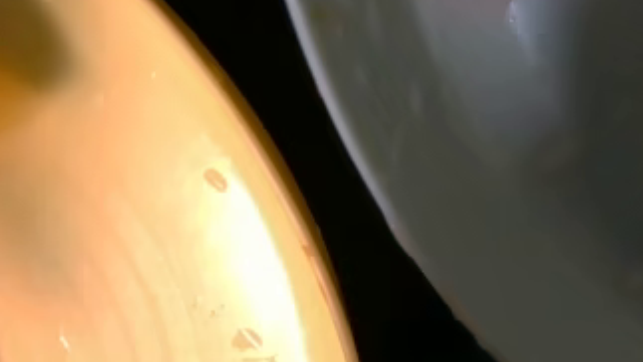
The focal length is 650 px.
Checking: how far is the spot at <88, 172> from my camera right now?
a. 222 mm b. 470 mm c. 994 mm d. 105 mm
d
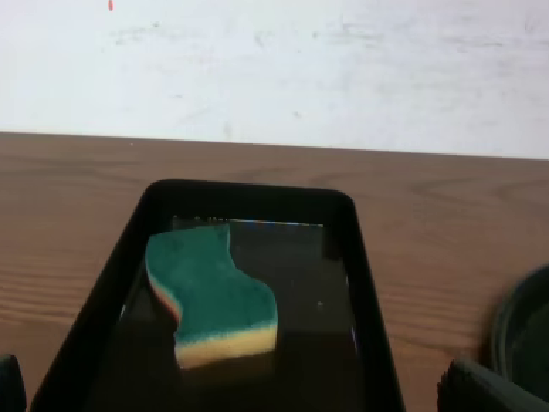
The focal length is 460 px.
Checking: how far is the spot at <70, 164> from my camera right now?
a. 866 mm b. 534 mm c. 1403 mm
b
